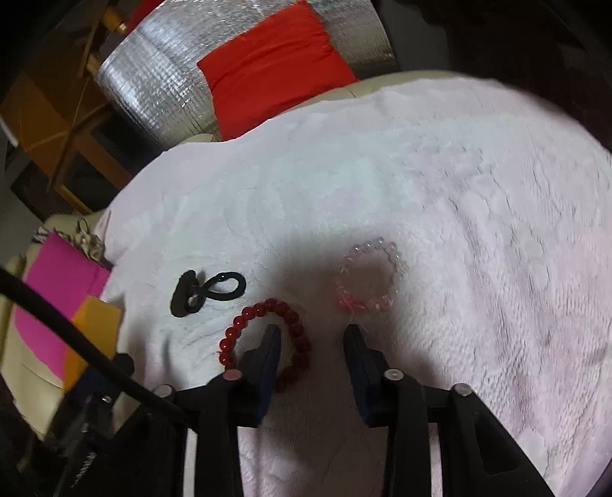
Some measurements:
Question: Depth estimate for the white plush blanket at (440,184), please. Round it.
Answer: Looks like 15 cm.

Question: Is the surface at (244,194) nearer the camera than the surface at (256,146), or is it the reverse?
Answer: The surface at (244,194), by the look of it.

